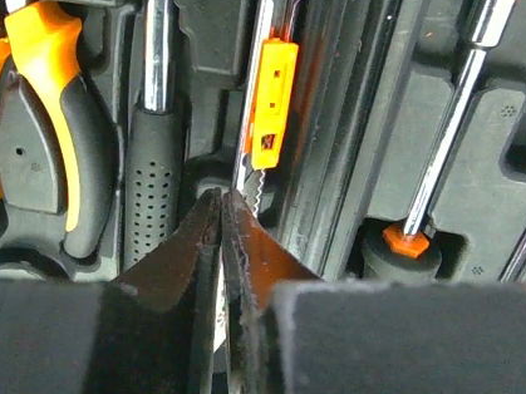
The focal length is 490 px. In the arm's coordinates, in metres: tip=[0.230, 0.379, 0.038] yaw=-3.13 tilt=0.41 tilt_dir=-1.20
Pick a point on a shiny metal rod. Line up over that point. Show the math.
Shiny metal rod: pixel (462, 93)
Where the gripper would land: (230, 171)
Offset right in the picture ≈ 0.064 m
Offset up in the picture ≈ 0.035 m
Picture right, in the arm's axes = (cos(yaw), sin(yaw)) = (cos(-3.13), sin(-3.13)) = (-1.000, -0.012)
Picture up, in the arm's axes = (-sin(yaw), cos(yaw)) = (0.012, -1.000)
Move = offset right × picture right + offset up × picture up = 0.064 × (-1.000, -0.012) + 0.035 × (0.012, -1.000) = (-0.064, -0.036) m
Target = tip + move = (0.230, 0.379) + (-0.064, -0.036) = (0.166, 0.343) m
Length of the move = √((-0.064)² + (-0.036)²) = 0.073 m
Lined up to begin with (within 0.02 m)? 0.073 ≥ 0.02, so no
